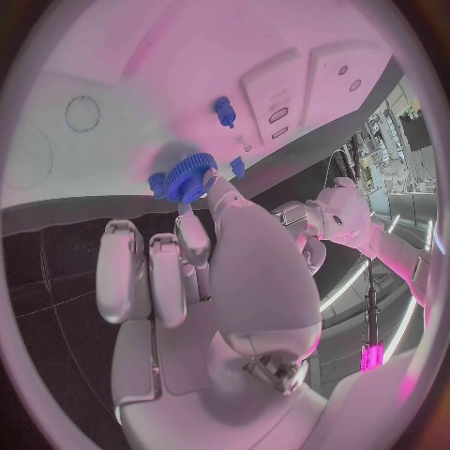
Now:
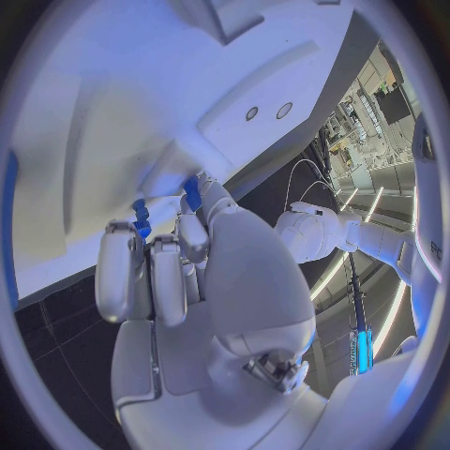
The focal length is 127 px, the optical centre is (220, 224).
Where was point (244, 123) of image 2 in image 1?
[335, 77]
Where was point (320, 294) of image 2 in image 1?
[324, 311]
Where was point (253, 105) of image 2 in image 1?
[346, 65]
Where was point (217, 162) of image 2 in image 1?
[298, 109]
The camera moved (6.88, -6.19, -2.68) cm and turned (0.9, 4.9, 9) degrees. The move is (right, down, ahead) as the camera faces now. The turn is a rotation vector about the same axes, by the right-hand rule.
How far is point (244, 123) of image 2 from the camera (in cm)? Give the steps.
Same point in image 1: (335, 77)
Lens distortion: too large to triangulate
Depth ≈ 9.7 cm
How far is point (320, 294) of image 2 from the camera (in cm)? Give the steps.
Same point in image 1: (324, 311)
Lens distortion: too large to triangulate
Depth ≈ 225.6 cm
